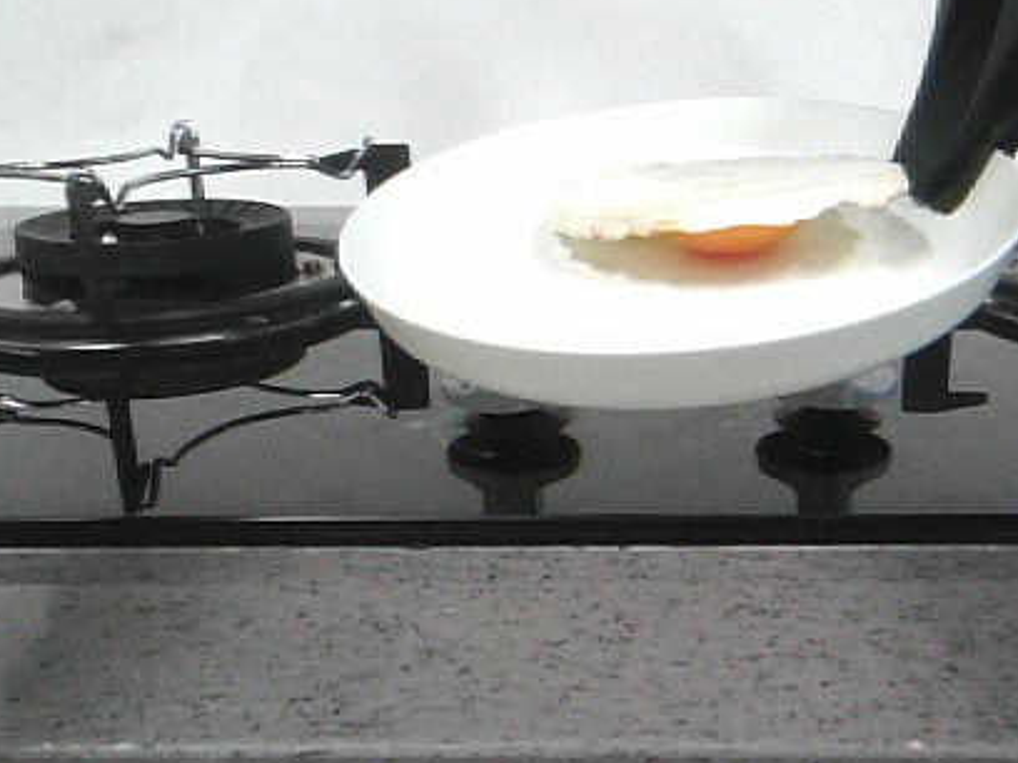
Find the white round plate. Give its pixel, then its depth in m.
(452, 235), 0.378 m
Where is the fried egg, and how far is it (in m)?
(719, 208), 0.303 m
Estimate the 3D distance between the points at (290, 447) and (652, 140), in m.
0.508
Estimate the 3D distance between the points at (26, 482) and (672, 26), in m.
0.543
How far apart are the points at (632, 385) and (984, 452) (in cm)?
26.5
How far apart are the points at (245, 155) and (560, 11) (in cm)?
21.9
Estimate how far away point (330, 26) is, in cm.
75.1
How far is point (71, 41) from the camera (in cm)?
75.7
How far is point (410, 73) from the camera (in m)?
0.761
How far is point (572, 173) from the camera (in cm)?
40.9
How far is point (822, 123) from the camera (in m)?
0.393
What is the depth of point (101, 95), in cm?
77.0
